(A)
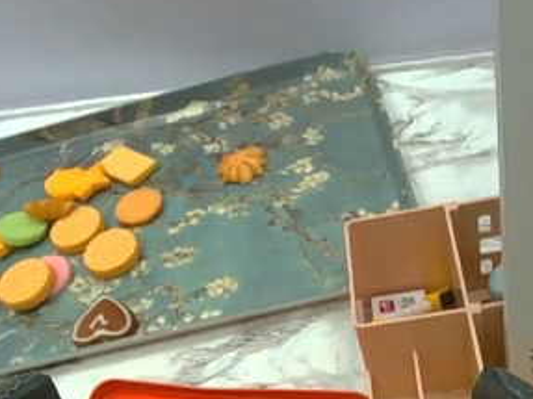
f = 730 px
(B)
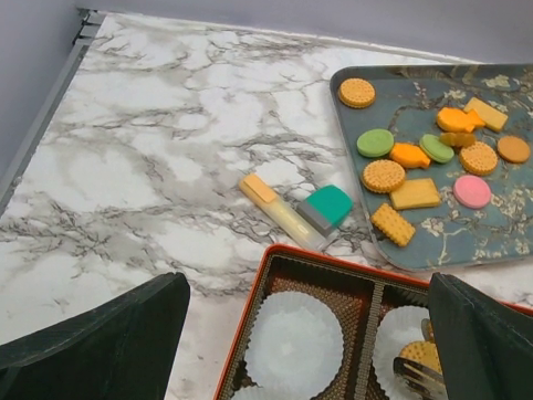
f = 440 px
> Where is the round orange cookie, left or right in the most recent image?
Right
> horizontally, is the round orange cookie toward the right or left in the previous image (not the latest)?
Left
